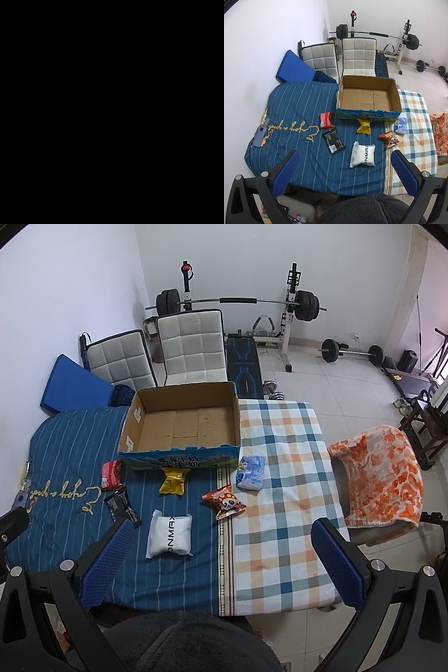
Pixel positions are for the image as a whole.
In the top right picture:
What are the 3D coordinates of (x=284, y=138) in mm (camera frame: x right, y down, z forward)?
(-311, 151, 599)

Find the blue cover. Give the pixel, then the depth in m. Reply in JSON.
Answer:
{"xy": [301, 110], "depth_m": 0.681}

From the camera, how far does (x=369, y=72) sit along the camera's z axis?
1271 millimetres

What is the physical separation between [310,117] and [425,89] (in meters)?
2.120

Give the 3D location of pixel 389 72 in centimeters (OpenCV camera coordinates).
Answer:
(102.8, -79.0, 187.1)

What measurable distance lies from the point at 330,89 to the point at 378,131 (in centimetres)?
42.4

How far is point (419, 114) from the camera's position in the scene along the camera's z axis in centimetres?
57.3

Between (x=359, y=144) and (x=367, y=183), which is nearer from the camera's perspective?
(x=367, y=183)

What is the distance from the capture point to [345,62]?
49.85 inches

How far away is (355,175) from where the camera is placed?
463mm

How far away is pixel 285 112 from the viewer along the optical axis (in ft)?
2.216

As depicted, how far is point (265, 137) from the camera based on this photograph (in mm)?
597

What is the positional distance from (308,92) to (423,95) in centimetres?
191.8

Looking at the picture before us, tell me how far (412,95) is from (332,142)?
0.644 m

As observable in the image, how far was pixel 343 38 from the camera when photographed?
40.96 inches

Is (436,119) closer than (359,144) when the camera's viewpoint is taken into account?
No

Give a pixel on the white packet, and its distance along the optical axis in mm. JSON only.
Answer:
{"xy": [363, 156], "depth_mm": 460}

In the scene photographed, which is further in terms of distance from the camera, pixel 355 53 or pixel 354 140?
pixel 355 53

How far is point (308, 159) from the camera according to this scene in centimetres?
52.7
